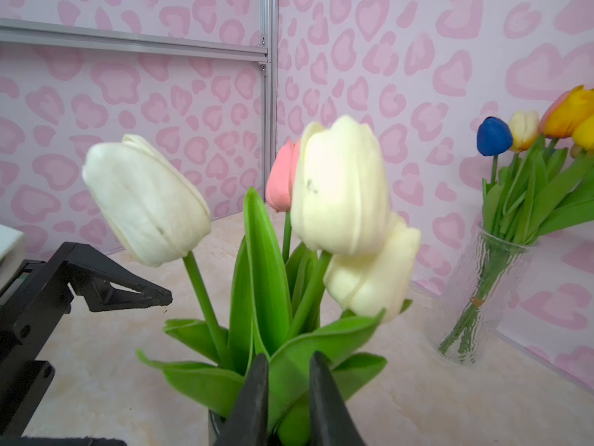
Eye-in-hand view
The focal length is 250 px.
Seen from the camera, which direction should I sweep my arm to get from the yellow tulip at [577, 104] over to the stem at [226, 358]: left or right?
left

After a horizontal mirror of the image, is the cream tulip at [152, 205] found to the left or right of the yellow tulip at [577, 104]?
right

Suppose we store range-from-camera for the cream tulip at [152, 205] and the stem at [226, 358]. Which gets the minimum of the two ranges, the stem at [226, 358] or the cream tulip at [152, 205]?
the cream tulip

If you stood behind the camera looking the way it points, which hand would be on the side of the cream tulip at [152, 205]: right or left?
left

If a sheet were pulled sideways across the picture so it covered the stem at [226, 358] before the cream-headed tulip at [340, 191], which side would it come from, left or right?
left

